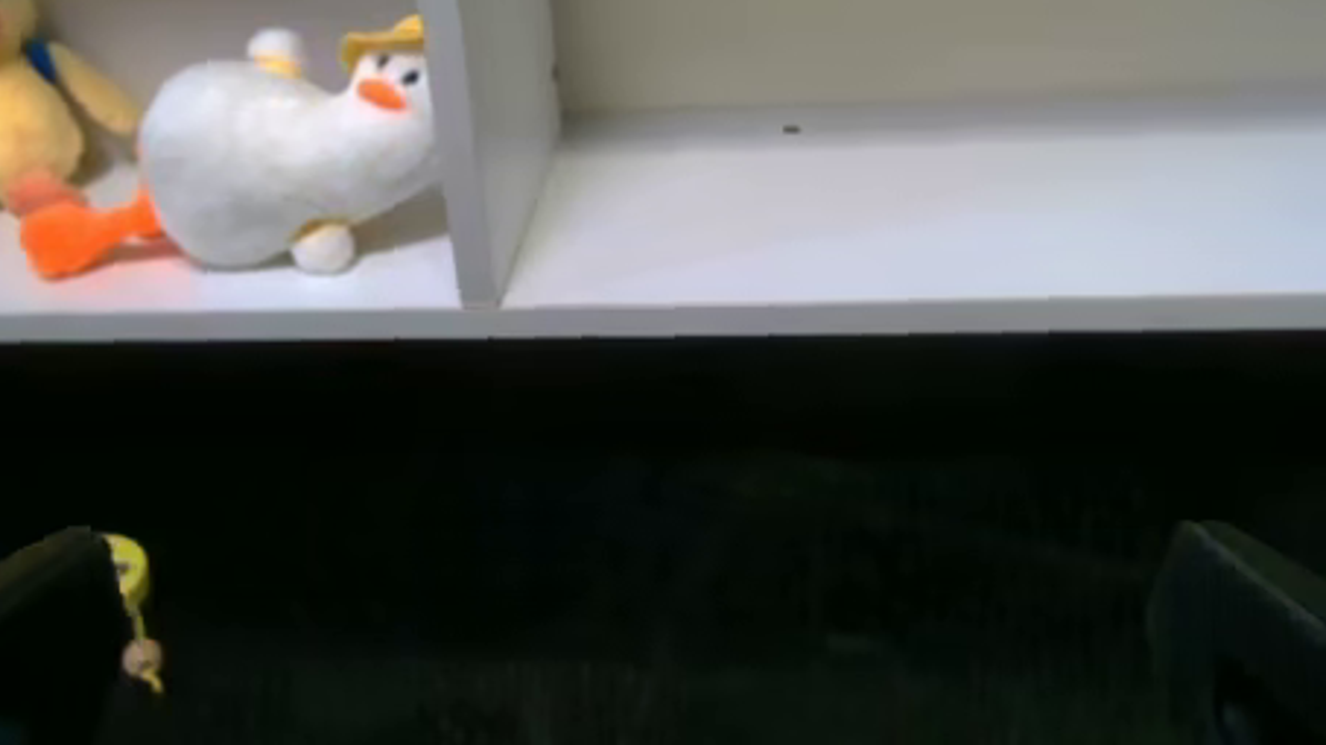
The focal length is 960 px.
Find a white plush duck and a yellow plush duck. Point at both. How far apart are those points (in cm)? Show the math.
White plush duck: at (278, 162), depth ~ 33.3 cm
Yellow plush duck: at (1, 135), depth ~ 42.1 cm
Difference across the image ~ 15.2 cm
Depth difference = 42.1 - 33.3 = 8.8 cm
Straight-line distance = sqrt(difference across the image**2 + depth difference**2) = sqrt(15.2**2 + 8.8**2) = 17.6 cm
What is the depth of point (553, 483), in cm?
37.5
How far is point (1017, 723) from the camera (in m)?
0.27
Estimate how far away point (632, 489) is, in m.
0.37
